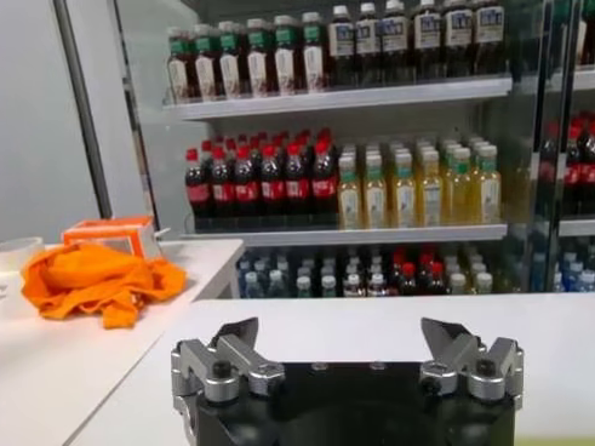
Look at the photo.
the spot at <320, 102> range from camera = 991 mm.
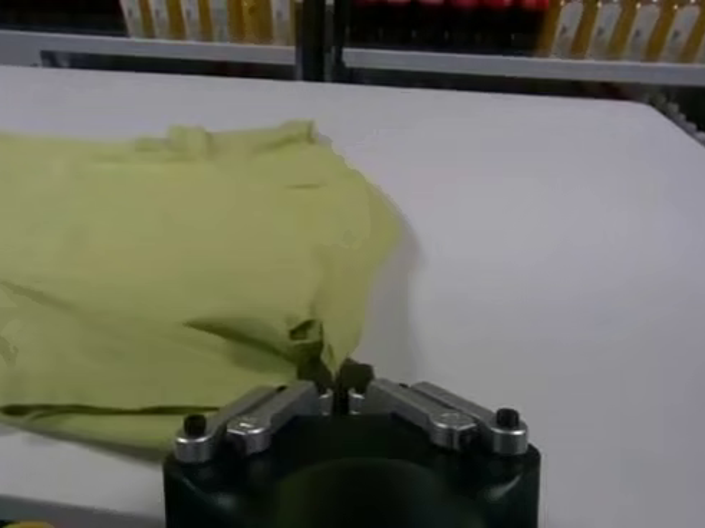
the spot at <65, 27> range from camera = 1105 mm.
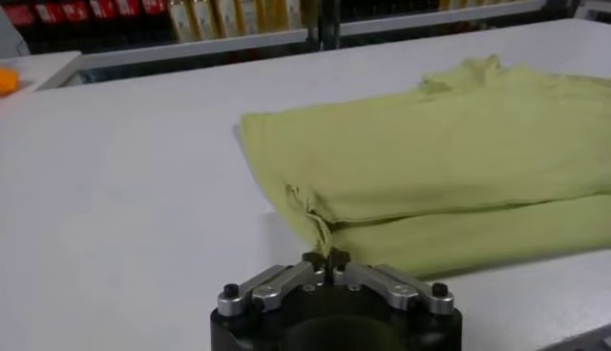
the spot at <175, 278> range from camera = 231 mm.
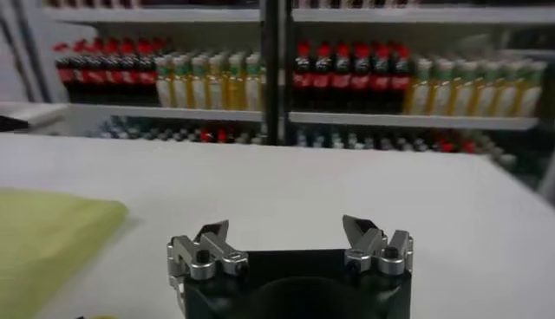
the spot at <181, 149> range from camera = 608 mm.
